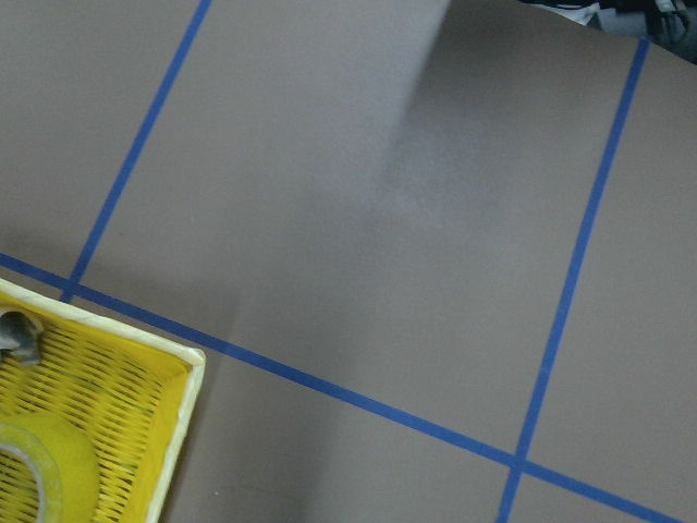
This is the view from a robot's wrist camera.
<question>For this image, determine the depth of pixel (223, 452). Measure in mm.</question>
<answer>395 mm</answer>
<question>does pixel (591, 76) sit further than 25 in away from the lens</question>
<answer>no</answer>
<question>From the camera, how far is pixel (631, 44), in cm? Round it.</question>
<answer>48 cm</answer>
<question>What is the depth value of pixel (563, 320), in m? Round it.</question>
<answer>0.42 m</answer>
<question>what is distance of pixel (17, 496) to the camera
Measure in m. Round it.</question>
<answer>0.39 m</answer>
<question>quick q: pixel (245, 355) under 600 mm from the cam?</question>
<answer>yes</answer>
